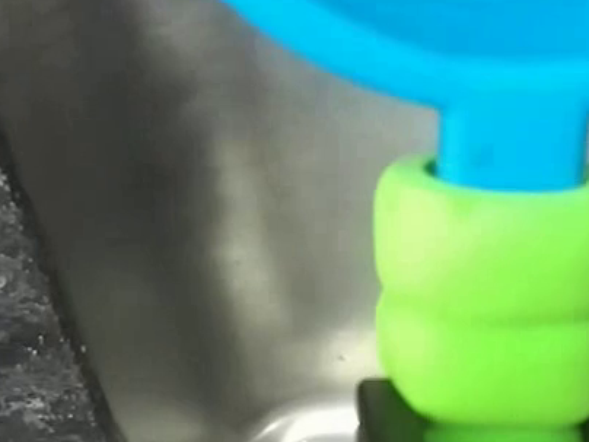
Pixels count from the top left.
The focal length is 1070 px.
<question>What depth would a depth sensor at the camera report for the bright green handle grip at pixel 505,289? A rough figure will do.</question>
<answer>15 cm</answer>
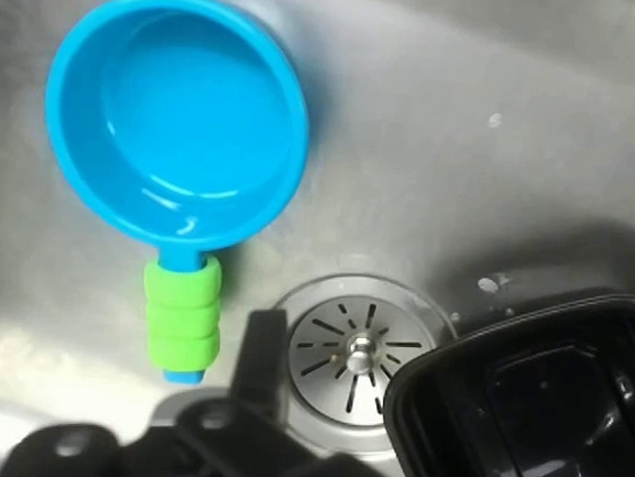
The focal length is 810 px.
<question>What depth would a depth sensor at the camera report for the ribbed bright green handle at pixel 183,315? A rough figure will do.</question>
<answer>40 cm</answer>
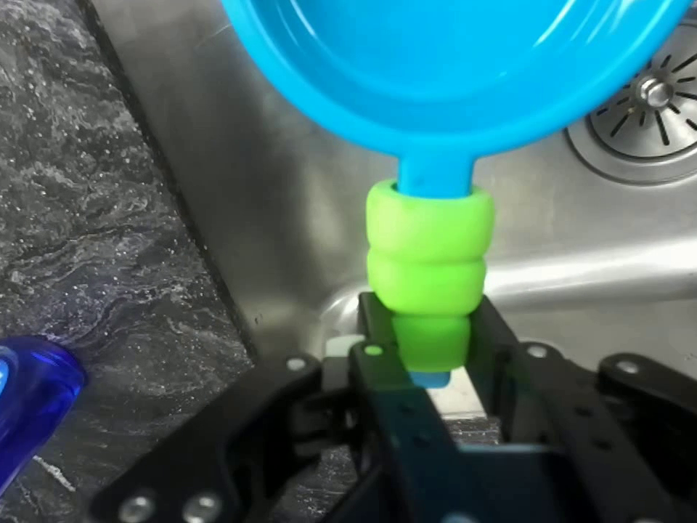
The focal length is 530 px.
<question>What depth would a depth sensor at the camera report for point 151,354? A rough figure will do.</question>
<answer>34 cm</answer>
